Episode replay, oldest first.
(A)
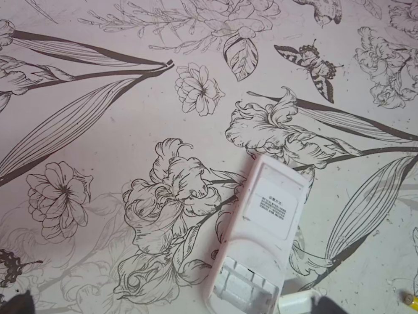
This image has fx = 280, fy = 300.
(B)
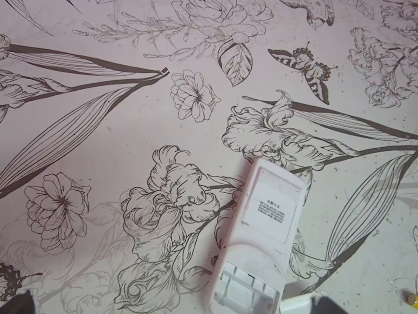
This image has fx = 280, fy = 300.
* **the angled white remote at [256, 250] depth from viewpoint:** 24.9 cm.
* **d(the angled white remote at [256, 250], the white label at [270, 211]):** 3.8 cm.
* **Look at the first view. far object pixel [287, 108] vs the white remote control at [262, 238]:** Pixel [287, 108].
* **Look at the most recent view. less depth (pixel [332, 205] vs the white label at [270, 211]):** The white label at [270, 211].
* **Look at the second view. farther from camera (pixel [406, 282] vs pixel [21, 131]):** Pixel [406, 282].
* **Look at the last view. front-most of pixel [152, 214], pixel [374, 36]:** Pixel [152, 214].
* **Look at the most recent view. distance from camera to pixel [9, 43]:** 27.9 cm.
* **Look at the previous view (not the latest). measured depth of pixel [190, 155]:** 28.3 cm.
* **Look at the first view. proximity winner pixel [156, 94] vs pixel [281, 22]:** Pixel [156, 94].
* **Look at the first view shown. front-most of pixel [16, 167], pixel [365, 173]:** Pixel [16, 167].
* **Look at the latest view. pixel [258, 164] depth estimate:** 28.8 cm.
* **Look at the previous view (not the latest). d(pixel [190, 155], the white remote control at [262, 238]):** 9.7 cm.
